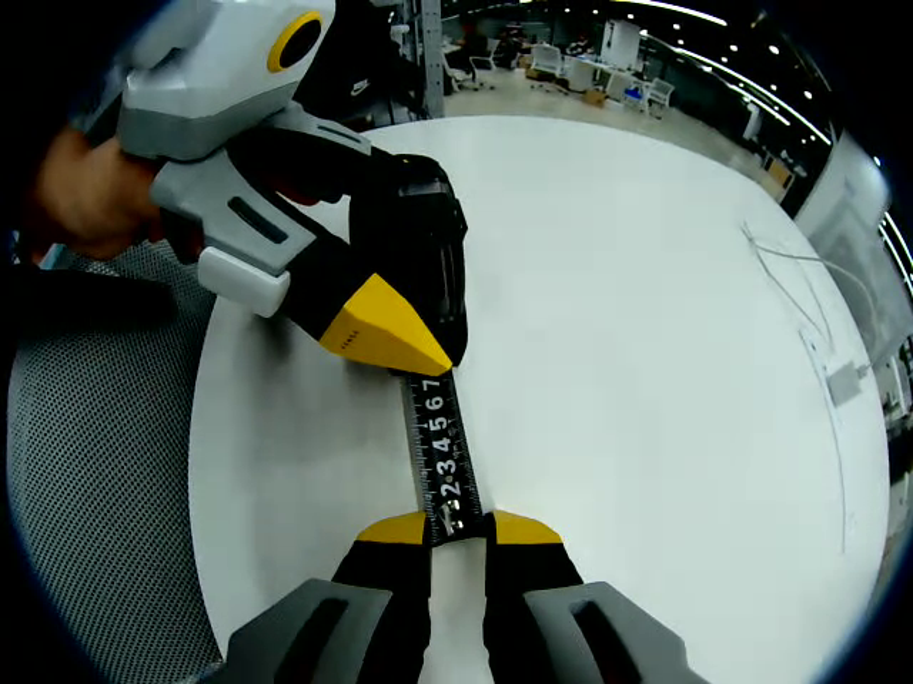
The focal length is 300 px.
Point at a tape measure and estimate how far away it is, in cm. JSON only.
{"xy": [438, 448], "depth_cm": 11.8}
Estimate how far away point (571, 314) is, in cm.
17.1
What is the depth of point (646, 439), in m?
0.137
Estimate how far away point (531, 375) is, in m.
0.154
